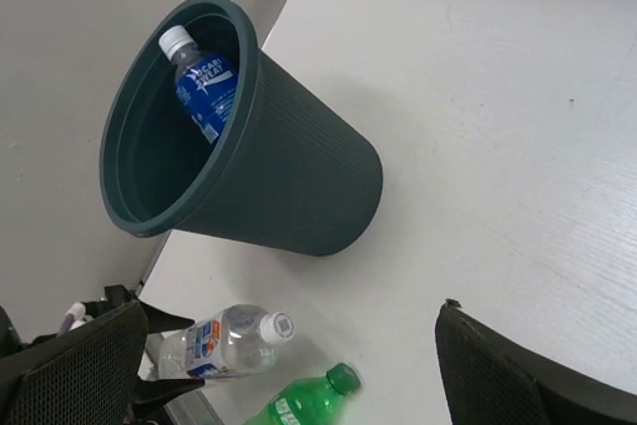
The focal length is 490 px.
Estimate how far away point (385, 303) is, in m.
0.54
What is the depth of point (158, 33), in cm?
49.3
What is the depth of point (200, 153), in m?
0.58
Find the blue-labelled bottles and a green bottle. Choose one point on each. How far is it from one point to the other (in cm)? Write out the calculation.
Blue-labelled bottles: at (206, 87), depth ≈ 46.3 cm
Green bottle: at (292, 419), depth ≈ 51.7 cm
Gap across the image ≈ 34.3 cm
Depth gap = 51.7 − 46.3 = 5.4 cm
Straight-line distance = √(gap across the image² + depth gap²) = √(34.3² + 5.4²) = 34.7 cm
